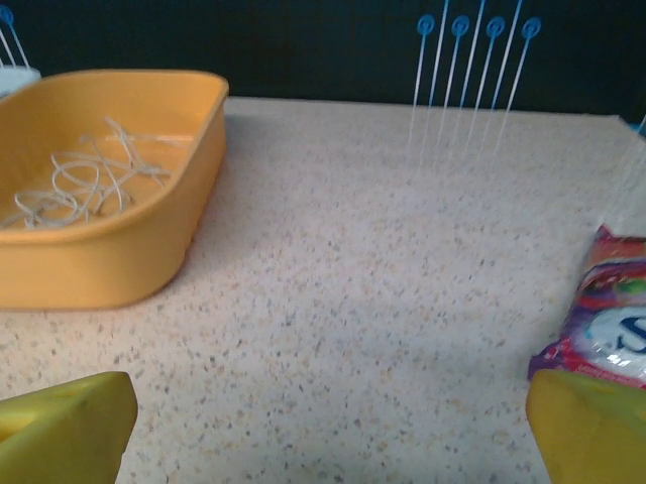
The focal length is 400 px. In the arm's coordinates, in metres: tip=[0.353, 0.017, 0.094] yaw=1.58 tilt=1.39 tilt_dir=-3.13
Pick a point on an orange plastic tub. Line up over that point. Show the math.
Orange plastic tub: at (106, 262)
Spot straight below the gripper: below the image
Error right in the image ≈ -0.111 m
Error up in the image ≈ 0.098 m
Image right, in the arm's axes = (cos(yaw), sin(yaw)) = (cos(1.58), sin(1.58)) = (-0.009, 1.000)
Image up, in the arm's axes = (-sin(yaw), cos(yaw)) = (-1.000, -0.009)
Move = error right × image right + error up × image up = -0.111 × (-0.009, 1.000) + 0.098 × (-1.000, -0.009) = (-0.097, -0.112) m
Target = tip + move = (0.353, 0.017) + (-0.097, -0.112) = (0.256, -0.095) m
Distance to move = √((-0.097)² + (-0.112)²) = 0.148 m
Lined up to begin with (within 0.02 m)? 0.148 ≥ 0.02, so no
